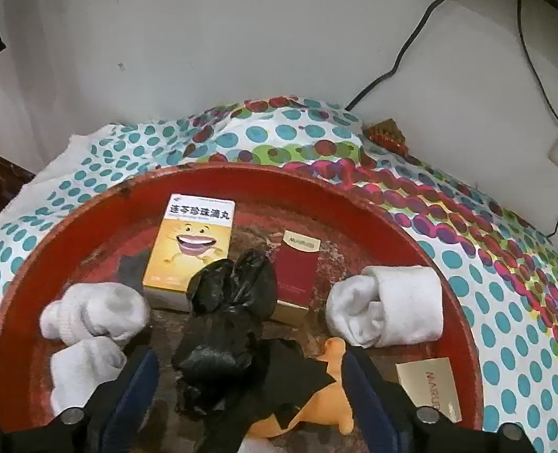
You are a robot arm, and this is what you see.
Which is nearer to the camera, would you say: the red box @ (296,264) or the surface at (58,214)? the red box @ (296,264)
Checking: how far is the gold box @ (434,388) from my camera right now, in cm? roughly 15.6 centimetres
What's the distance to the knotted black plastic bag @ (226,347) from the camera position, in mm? roughly 109 millimetres
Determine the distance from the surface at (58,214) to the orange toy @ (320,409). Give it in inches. roughly 17.4 inches
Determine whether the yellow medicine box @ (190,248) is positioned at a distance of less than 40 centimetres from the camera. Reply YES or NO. YES
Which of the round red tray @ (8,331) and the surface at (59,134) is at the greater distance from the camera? the surface at (59,134)
